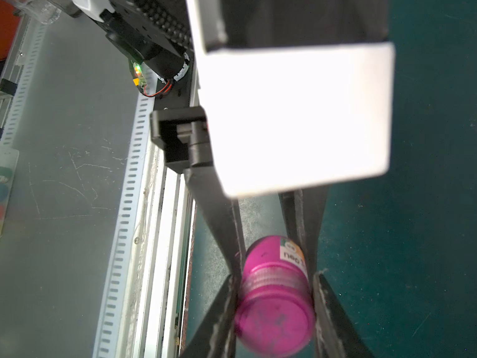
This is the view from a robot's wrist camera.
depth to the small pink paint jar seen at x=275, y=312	3 inches
